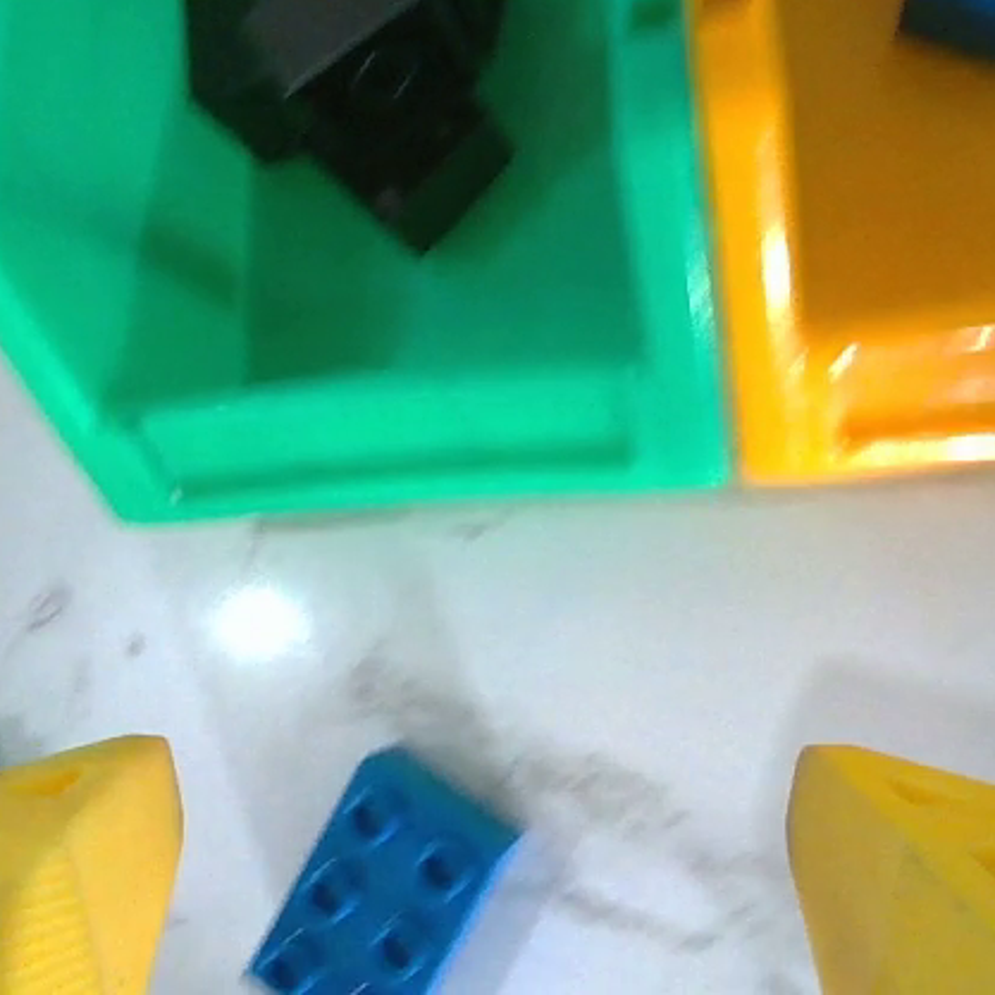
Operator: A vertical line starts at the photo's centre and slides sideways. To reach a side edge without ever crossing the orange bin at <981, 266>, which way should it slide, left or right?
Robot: Left
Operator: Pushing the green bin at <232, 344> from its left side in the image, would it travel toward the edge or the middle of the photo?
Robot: The middle
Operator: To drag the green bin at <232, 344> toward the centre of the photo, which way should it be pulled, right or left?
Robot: Right
